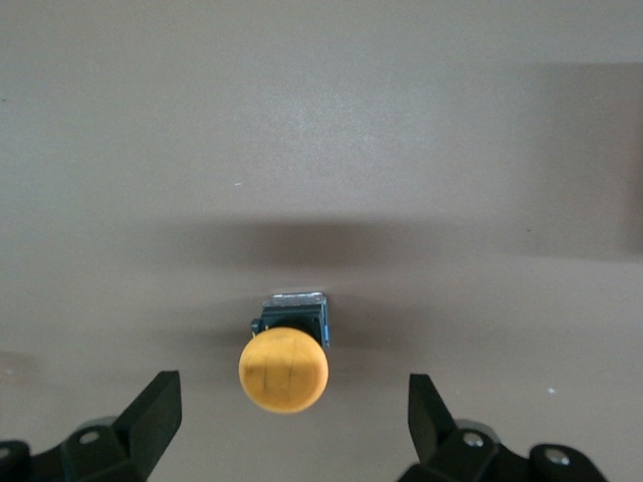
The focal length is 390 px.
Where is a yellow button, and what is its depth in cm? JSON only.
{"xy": [282, 364], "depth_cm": 16.3}
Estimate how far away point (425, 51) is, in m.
0.221
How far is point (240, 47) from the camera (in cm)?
22.2
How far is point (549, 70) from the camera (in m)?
0.221
